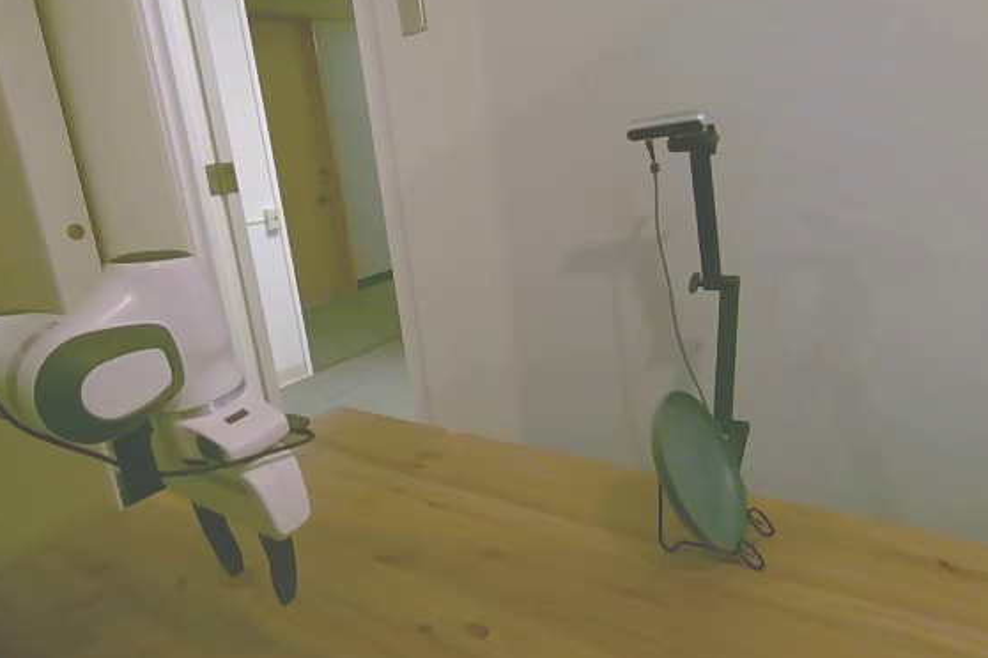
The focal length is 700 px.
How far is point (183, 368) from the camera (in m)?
0.569
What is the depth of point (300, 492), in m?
0.615
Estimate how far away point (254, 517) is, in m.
0.624
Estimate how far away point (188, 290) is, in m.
0.581
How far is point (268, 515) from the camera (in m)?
0.598
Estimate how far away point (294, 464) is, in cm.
61.4
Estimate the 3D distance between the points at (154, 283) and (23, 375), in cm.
11.5
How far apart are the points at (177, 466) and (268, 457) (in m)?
0.142
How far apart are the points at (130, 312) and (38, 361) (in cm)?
7.3
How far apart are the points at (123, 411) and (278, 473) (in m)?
0.138
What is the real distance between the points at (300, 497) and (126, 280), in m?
0.233
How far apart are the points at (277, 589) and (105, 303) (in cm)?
31.3
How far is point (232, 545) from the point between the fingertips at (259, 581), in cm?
4.8
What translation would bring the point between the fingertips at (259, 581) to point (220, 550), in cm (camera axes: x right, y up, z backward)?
-4.2, 2.8, -0.8
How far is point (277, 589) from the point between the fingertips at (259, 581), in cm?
5.3
